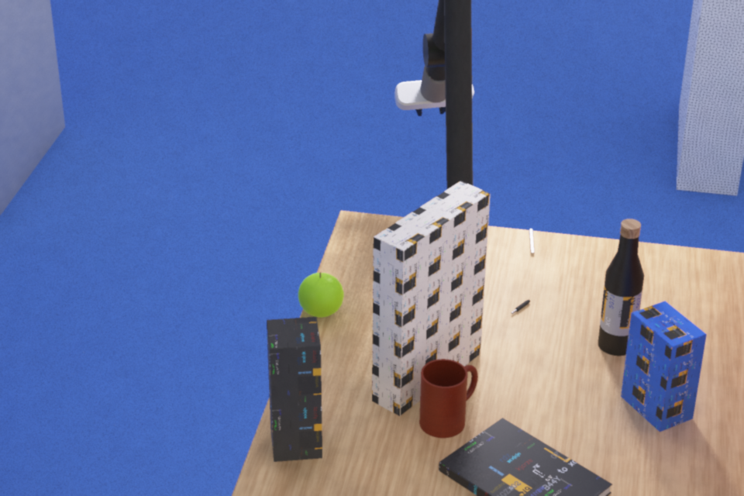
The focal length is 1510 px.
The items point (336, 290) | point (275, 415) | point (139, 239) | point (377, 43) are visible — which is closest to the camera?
point (275, 415)

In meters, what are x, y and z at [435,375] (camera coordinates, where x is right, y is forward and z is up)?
(0.096, 2.259, -0.191)

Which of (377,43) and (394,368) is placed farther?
(377,43)

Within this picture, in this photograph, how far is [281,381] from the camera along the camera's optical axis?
2116 mm

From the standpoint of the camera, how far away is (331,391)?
233.2cm

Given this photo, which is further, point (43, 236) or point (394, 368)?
point (43, 236)

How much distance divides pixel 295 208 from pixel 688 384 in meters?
2.388

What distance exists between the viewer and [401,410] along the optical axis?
2279mm

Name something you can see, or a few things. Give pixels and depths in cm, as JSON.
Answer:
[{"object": "mug", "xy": [445, 397], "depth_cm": 220.0}, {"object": "bottle", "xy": [621, 291], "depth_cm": 234.4}]

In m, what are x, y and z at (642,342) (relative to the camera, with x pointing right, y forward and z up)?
(0.400, 2.232, -0.139)

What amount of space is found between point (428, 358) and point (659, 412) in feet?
1.154

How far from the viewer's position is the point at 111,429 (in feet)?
11.976

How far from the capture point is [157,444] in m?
3.607

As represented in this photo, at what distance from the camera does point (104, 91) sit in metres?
5.107

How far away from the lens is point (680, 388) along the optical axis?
2.229m

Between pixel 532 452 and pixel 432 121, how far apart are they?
2846 millimetres

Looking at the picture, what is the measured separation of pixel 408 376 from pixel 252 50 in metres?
3.273

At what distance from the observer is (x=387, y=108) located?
5016mm
